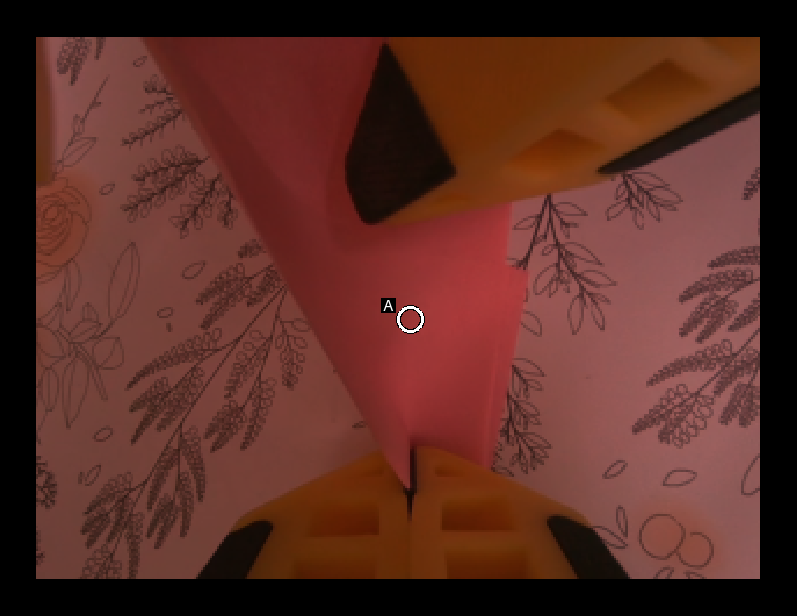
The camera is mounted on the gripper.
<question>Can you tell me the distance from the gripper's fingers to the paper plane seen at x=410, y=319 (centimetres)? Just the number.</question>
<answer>3.2</answer>
